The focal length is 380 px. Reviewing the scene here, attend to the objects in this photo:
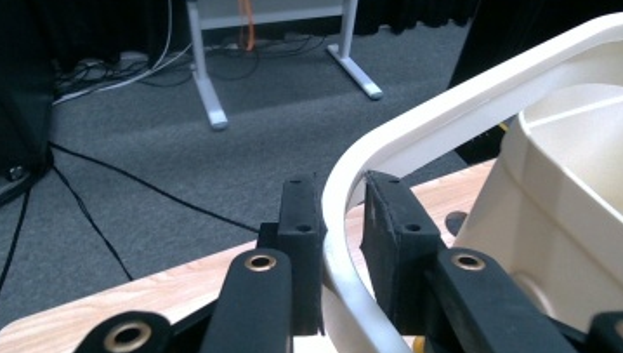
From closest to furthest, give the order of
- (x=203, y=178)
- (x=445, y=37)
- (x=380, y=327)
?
(x=380, y=327), (x=203, y=178), (x=445, y=37)

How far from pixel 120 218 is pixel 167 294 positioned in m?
0.919

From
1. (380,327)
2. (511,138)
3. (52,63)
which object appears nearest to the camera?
(380,327)

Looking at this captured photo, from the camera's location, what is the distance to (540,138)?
0.726ft

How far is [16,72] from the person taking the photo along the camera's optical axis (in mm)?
1186

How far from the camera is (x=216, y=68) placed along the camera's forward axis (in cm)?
185.0

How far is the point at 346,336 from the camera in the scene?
83 millimetres

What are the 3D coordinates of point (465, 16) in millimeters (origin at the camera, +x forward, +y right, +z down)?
(2435, 985, -1021)

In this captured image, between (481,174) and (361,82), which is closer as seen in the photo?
(481,174)

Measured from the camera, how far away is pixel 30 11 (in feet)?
4.879

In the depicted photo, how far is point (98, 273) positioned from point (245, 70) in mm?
1171

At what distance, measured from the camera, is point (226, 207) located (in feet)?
4.165

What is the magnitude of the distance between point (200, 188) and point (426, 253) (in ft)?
4.311

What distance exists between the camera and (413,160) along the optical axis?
14.3cm

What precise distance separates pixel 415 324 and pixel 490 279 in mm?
22

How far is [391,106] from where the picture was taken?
5.740 feet

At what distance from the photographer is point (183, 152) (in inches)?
56.55

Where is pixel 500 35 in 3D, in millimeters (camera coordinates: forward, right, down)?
(1369, 678, -505)

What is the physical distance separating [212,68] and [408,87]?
0.973m

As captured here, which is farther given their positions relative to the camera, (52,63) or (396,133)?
(52,63)

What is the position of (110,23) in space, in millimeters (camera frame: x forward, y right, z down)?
(1709, -923, -699)

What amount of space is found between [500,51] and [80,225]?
5.161 ft

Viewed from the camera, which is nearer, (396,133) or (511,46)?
(396,133)
